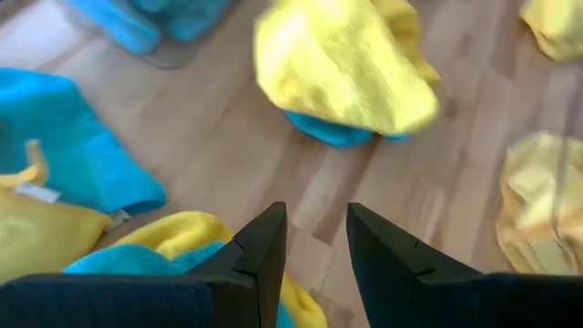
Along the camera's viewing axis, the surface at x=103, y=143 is 25.1 cm out.
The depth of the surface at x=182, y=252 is 22.4 cm.
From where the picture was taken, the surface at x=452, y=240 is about 29.7 cm away.
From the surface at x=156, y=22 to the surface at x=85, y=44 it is 7.6 cm.
